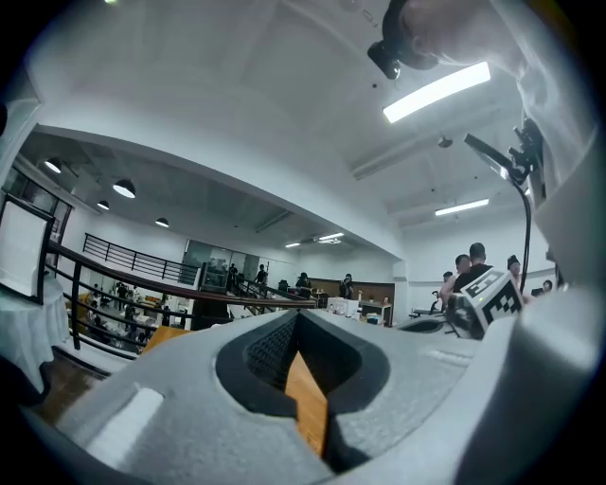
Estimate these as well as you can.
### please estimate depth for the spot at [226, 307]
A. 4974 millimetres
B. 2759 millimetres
A.

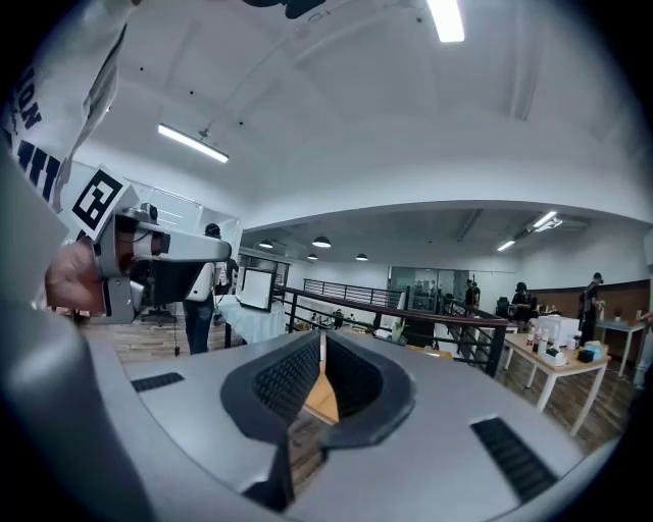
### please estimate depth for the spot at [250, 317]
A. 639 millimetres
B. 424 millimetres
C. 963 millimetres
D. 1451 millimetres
D.

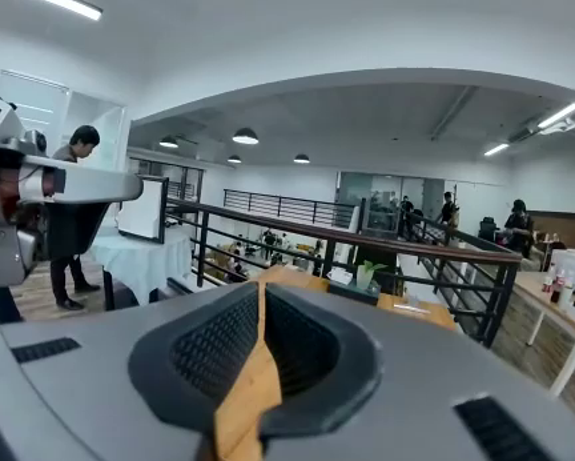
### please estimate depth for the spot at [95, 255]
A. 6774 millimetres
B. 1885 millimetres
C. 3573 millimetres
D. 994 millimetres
D.

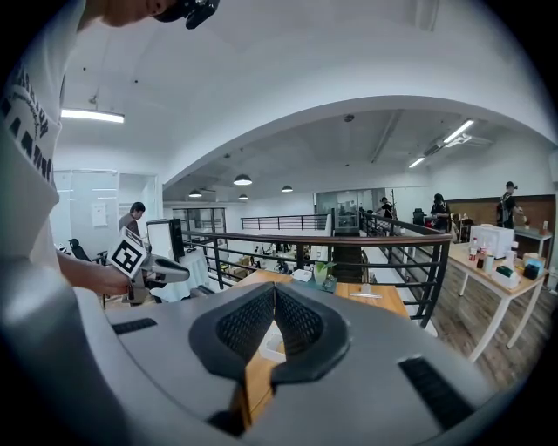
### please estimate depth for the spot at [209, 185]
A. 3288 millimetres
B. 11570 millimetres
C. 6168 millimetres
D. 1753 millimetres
C.

